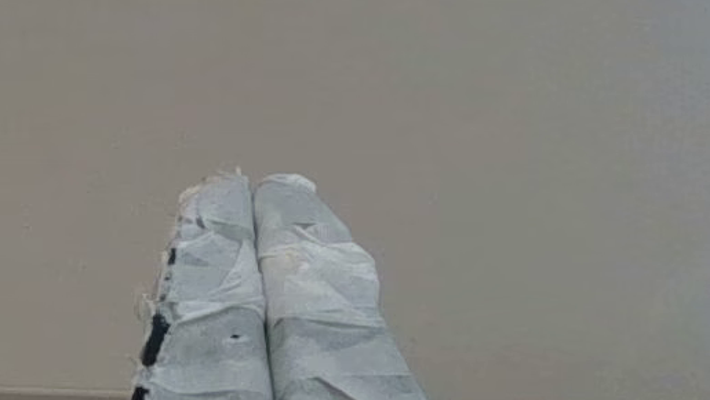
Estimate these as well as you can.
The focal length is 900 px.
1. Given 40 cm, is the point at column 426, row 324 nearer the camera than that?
yes
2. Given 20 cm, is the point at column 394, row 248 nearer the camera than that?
no
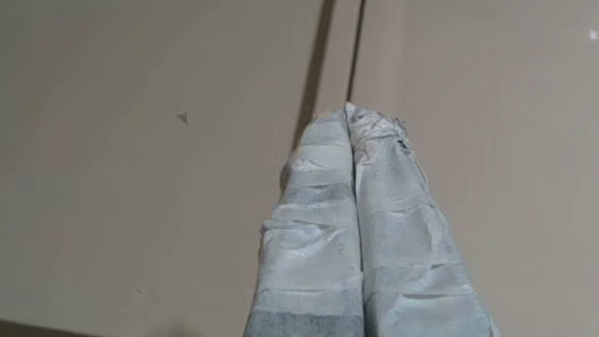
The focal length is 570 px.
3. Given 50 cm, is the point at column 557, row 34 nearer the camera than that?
yes
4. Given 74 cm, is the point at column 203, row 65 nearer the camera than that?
yes
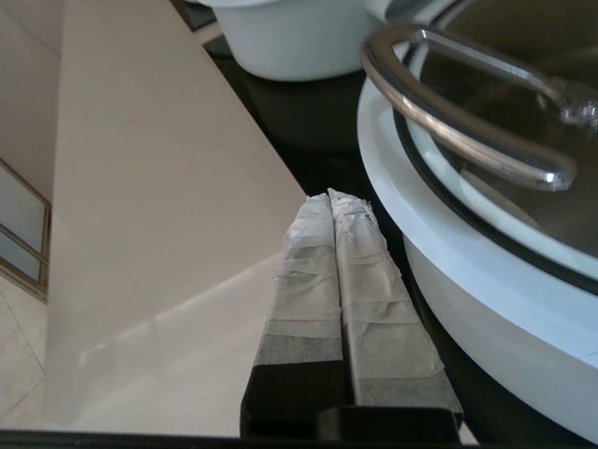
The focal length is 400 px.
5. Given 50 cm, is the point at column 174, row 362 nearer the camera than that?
yes
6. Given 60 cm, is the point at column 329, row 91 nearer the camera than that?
yes
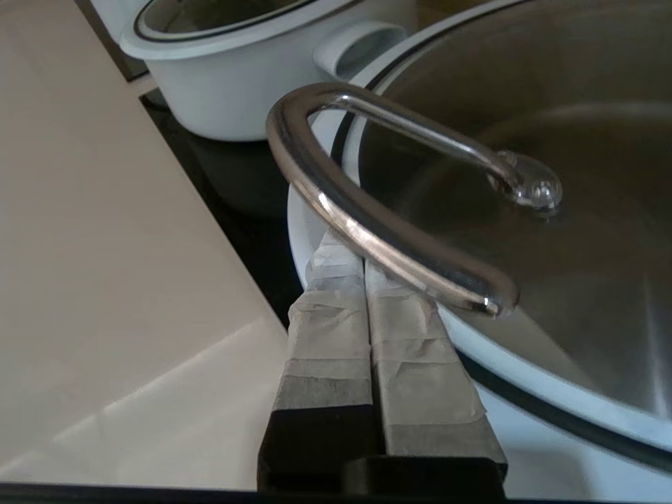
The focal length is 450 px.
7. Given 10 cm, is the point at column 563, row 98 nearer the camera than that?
no
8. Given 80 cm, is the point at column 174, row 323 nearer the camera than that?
yes
